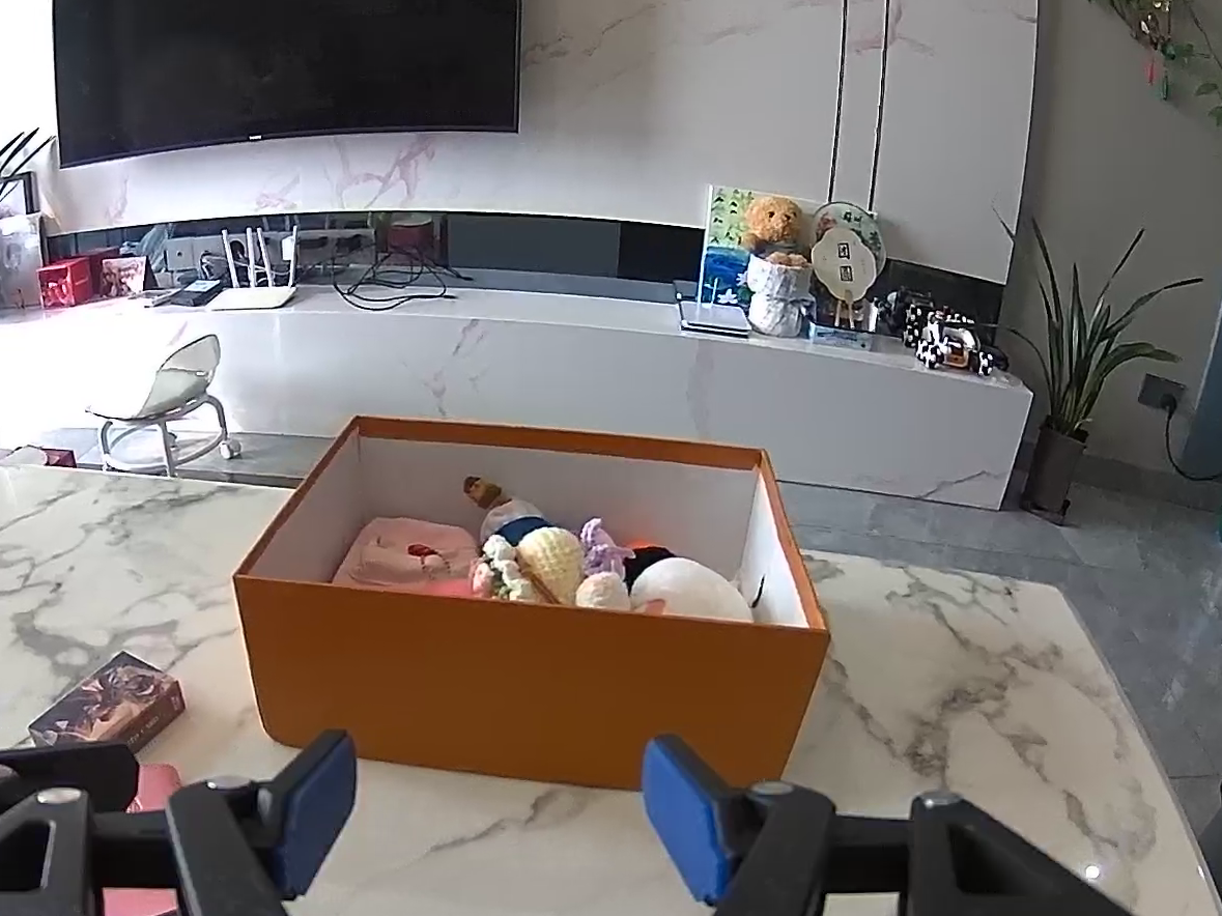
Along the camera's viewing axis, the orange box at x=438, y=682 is 385 mm out.
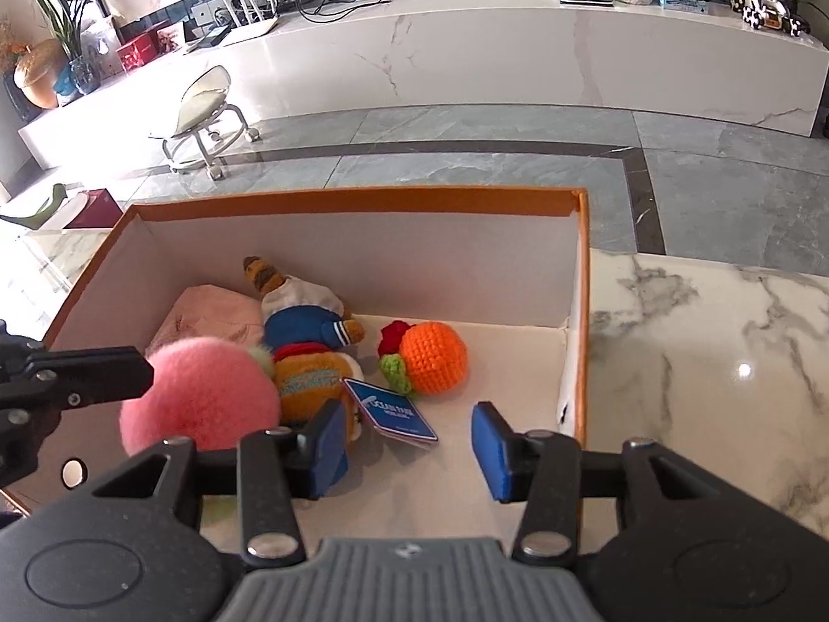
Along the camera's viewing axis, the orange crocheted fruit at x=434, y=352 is 250 mm out.
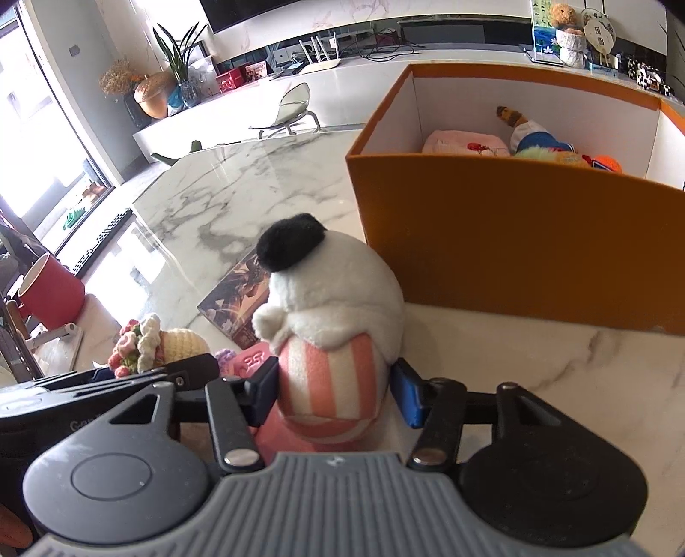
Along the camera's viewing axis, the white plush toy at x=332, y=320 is 122 mm out.
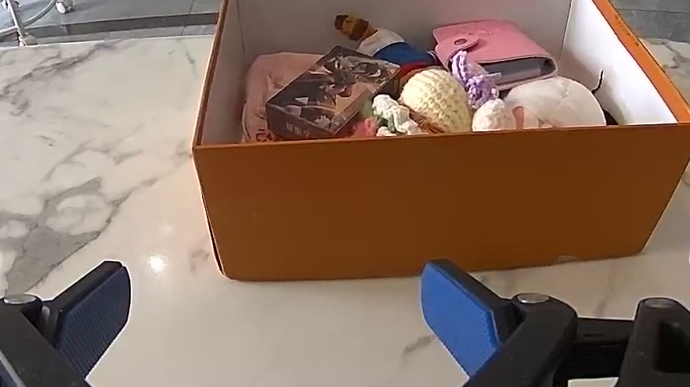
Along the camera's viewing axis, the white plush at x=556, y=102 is 363 mm out.
